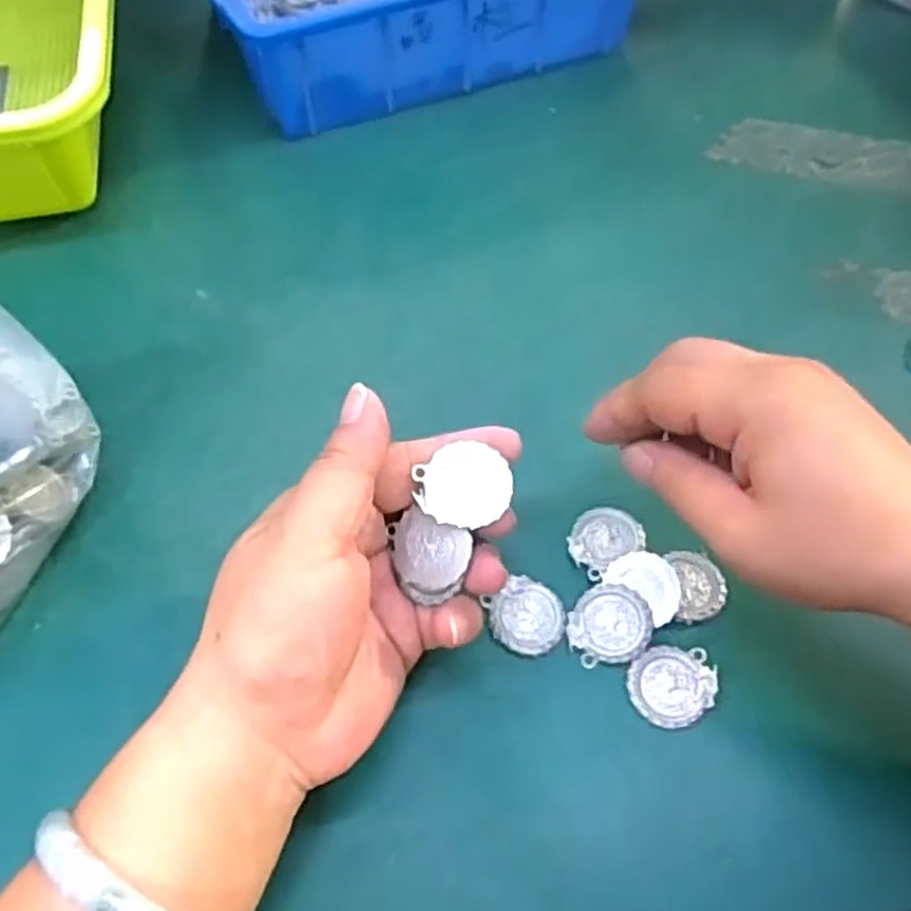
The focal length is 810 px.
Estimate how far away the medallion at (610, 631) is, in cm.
30.0
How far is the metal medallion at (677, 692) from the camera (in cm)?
29.0
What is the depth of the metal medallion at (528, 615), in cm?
30.4
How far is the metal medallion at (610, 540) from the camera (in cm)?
32.0
